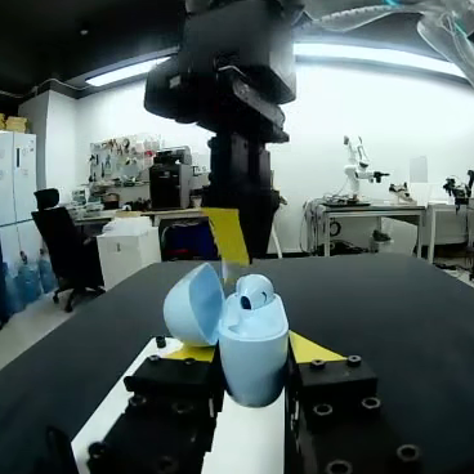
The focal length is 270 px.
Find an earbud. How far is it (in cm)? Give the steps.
Position in the image: (255, 290)
Edge pixels: (237, 297), (271, 285)
Size in pixels = sqrt((271 - 237)^2 + (297 - 285)^2) = 36 px
Actual size ≈ 1.5 cm
Distance from the camera = focal length * actual size / size in pixels = 270 * 1.5 / 36 = 11.2 cm
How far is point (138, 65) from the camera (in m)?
2.46
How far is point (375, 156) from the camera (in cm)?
286.3
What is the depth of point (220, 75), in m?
0.13
